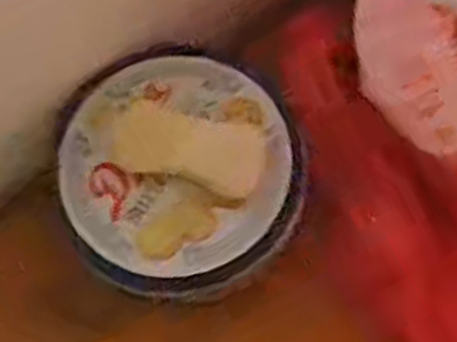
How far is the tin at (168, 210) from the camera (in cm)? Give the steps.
Edge pixels: (182, 44), (182, 301)
True size ≈ 15.3 cm
Size in pixels = 301 − 44 = 257 px
Focal length ≈ 830 px
Distance = focal length × true size ÷ size in pixels = 830 × 15.3 ÷ 257 = 49.4 cm
